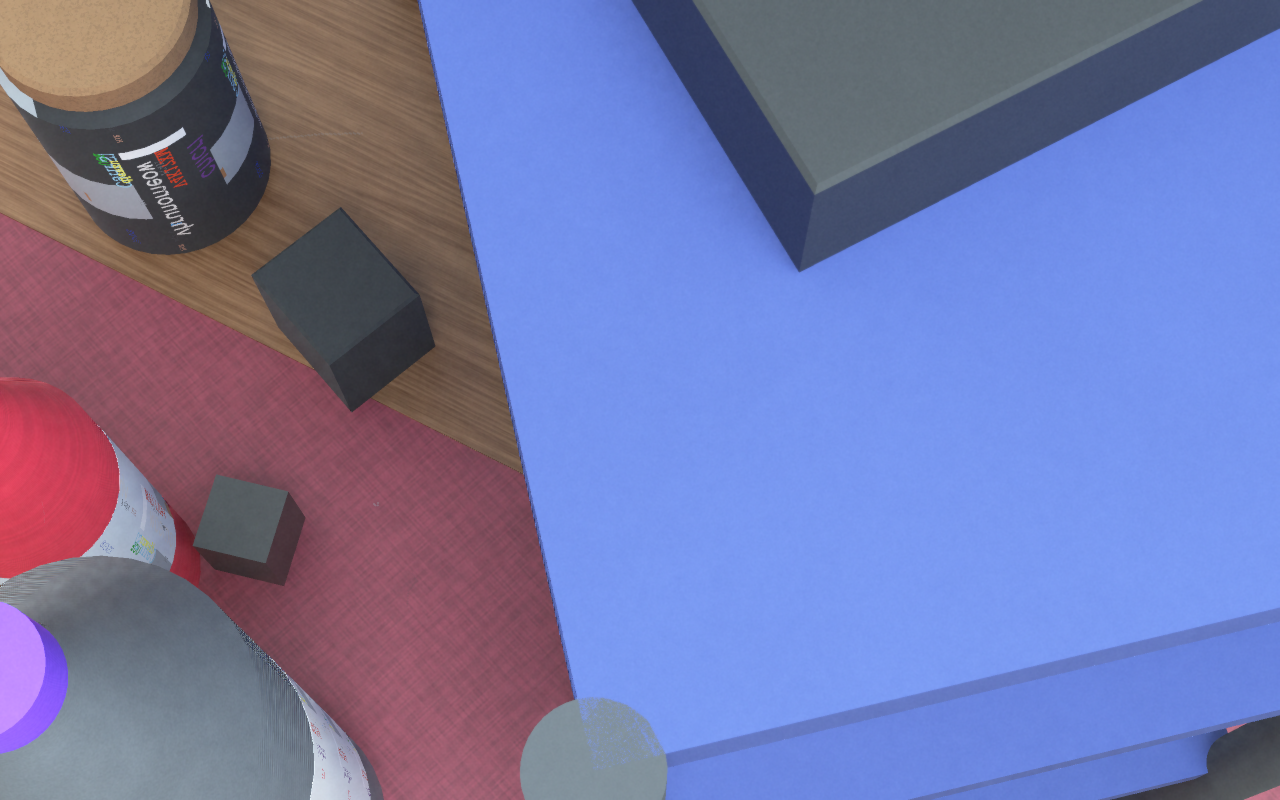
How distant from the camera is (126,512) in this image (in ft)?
1.99

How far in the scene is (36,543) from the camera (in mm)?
565

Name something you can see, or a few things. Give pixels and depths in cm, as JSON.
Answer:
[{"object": "block", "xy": [249, 530], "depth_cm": 67.5}]

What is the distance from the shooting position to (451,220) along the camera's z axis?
753 millimetres

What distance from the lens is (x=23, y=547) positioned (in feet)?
1.85

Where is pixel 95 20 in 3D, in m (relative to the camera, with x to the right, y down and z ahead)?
(-0.186, -0.129, 0.630)

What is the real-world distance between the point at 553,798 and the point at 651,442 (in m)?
0.05

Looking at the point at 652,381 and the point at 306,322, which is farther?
the point at 306,322

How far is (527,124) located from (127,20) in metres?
0.42

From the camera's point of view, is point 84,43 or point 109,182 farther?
point 109,182

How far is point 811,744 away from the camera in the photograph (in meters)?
0.38

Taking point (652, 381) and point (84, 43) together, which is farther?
point (84, 43)

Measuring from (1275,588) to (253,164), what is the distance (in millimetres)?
559

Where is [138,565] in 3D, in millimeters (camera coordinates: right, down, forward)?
(-126, 42, 466)

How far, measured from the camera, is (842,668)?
0.23 metres

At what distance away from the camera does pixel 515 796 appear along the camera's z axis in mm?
680

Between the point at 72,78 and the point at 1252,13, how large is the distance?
0.47 metres

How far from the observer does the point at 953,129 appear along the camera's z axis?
0.23m
